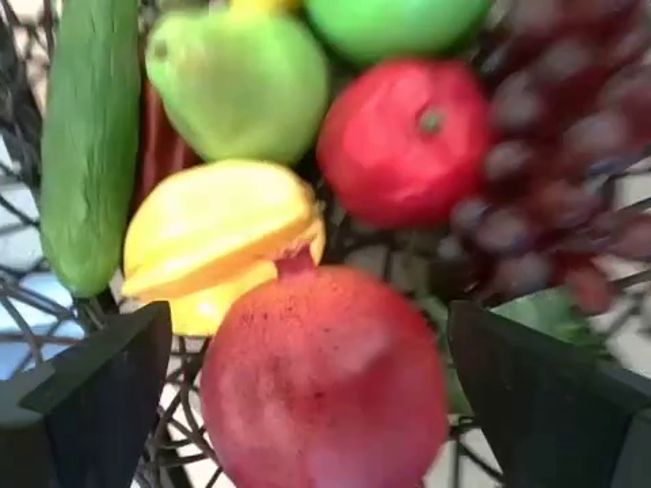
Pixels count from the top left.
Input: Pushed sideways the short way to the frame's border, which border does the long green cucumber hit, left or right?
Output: left
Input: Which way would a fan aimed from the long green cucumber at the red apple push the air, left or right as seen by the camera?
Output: right
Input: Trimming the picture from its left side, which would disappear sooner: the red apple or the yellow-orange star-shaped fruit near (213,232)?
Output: the yellow-orange star-shaped fruit
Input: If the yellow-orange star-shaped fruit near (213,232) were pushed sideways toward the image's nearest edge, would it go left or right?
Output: left
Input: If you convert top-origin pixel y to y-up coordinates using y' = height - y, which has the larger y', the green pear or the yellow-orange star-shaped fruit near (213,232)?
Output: the green pear
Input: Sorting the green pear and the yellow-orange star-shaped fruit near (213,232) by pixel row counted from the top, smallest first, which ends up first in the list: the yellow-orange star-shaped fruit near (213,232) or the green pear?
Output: the green pear
